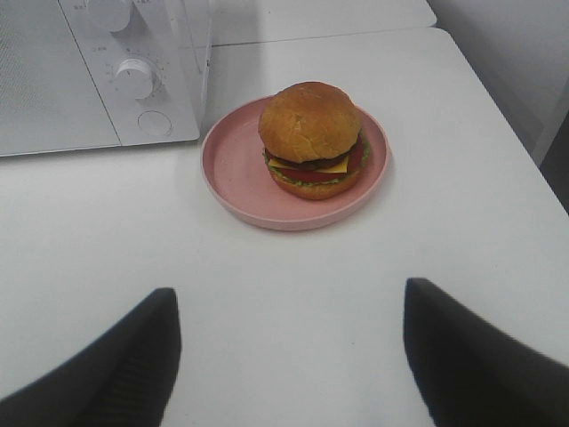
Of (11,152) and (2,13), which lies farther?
(11,152)

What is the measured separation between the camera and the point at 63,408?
66 mm

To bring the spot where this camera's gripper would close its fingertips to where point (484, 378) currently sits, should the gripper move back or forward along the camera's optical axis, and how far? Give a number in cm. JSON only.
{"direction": "back", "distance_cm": 4.3}

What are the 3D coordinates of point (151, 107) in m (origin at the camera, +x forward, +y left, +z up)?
(0.486, 0.145, 0.099)

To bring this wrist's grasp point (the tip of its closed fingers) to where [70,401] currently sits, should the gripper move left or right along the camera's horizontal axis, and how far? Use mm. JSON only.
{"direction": "left", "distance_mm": 33}

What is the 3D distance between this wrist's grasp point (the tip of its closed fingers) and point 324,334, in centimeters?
26.7

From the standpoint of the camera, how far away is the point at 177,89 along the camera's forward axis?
0.473m

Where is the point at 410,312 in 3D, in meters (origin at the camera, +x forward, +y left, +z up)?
(0.113, -0.032, -0.029)

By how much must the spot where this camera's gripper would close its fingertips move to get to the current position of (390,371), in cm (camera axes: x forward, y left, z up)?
(22.8, -8.2, -10.4)

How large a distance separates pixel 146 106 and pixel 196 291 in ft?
0.699

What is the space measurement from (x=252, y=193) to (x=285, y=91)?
0.370 ft

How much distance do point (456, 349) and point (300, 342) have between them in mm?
294

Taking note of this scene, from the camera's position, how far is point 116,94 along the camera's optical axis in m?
0.471

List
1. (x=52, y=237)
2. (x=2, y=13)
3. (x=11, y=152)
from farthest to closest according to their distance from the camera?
(x=11, y=152) > (x=52, y=237) > (x=2, y=13)

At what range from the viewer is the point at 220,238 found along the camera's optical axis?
17.53 inches

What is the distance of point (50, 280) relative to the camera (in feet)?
1.386

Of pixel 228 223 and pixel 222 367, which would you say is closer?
pixel 222 367

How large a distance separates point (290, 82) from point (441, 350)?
0.568m

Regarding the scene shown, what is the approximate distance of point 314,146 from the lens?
41.6 centimetres

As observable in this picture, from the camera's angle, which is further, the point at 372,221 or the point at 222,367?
the point at 372,221

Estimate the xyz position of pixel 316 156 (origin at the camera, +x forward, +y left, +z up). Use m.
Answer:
(0.421, -0.030, 0.040)

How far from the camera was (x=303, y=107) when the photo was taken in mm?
419

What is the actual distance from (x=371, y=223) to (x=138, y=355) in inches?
14.82

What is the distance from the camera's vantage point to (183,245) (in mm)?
442

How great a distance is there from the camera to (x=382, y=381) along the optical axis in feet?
1.129

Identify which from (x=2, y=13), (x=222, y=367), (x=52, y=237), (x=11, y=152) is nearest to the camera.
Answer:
(x=222, y=367)
